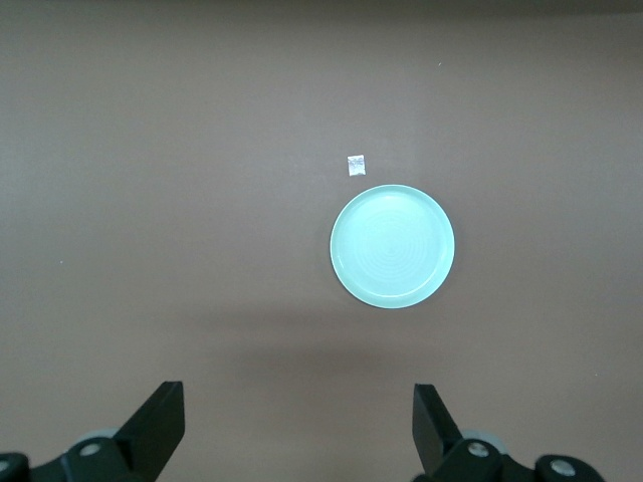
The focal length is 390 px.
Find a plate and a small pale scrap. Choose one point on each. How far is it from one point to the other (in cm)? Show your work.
Plate: pixel (392, 238), depth ≈ 58.8 cm
Small pale scrap: pixel (356, 161), depth ≈ 58.4 cm
Gap across the image ≈ 12.8 cm
Depth gap = 58.8 - 58.4 = 0.4 cm
Straight-line distance = sqrt(gap across the image^2 + depth gap^2) = sqrt(12.8^2 + 0.4^2) = 12.8 cm
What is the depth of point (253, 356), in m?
0.605
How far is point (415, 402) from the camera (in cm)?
14.4
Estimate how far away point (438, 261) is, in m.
0.588
